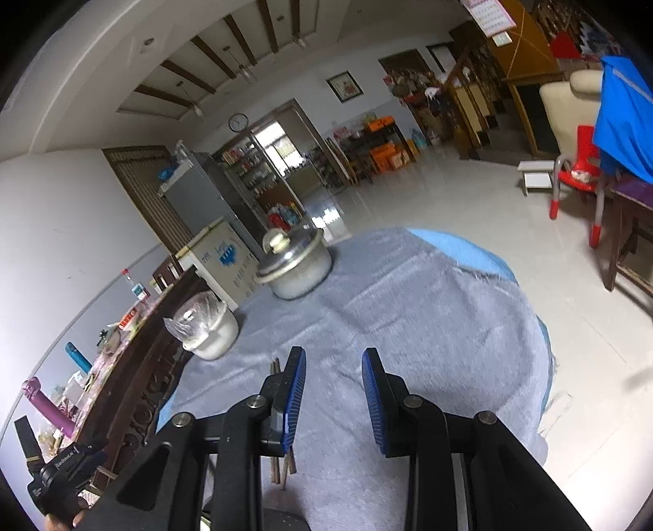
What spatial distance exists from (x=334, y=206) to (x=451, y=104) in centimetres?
232.5

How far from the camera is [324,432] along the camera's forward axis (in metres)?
0.29

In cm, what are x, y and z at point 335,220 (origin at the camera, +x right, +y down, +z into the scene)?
(5.6, -88.4, 319.2)

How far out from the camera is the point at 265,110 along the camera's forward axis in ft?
11.90

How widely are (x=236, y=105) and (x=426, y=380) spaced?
5.05 metres

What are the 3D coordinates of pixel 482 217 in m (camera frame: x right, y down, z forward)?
(1.058, -0.495, 1.477)

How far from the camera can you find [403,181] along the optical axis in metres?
2.99

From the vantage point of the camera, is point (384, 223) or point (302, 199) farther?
point (302, 199)

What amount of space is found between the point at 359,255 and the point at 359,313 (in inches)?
8.64

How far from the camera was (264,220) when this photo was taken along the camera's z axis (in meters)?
3.77

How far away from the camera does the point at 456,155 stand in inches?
110.13

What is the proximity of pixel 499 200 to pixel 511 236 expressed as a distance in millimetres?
520

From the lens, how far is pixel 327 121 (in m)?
3.86

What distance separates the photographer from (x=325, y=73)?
10.976ft

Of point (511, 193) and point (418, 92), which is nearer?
point (511, 193)

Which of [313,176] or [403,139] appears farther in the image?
[313,176]

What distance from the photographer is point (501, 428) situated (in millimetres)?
58

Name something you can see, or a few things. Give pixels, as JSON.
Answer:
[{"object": "chopsticks", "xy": [277, 365]}]
